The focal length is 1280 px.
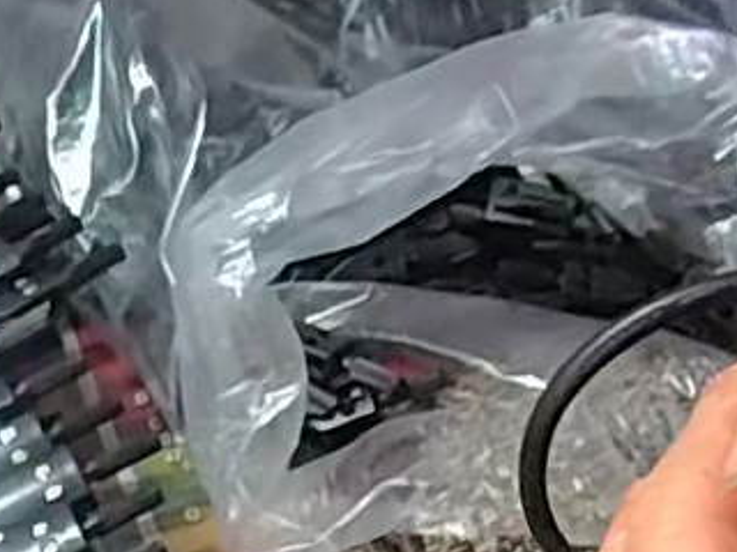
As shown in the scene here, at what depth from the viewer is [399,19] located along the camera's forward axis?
0.43 meters

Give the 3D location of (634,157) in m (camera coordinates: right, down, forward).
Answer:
(0.077, -0.034, 0.381)

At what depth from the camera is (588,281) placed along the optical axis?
0.37 m

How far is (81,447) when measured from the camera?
280mm

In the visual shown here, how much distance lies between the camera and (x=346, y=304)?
352 millimetres

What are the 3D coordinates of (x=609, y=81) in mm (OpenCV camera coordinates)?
(66, -53, 362)

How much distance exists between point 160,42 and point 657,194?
6.07 inches

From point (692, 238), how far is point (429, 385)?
4.01 inches

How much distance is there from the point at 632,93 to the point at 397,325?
9.4 centimetres

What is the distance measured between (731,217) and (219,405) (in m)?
0.17

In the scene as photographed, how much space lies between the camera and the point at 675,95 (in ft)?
1.23

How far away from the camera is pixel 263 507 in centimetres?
30.0

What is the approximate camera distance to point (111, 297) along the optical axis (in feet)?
1.10

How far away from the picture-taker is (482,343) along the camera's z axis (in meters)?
0.35

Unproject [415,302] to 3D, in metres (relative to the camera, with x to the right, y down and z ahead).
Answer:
(0.013, 0.008, 0.352)

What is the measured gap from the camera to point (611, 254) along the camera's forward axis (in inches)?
14.86
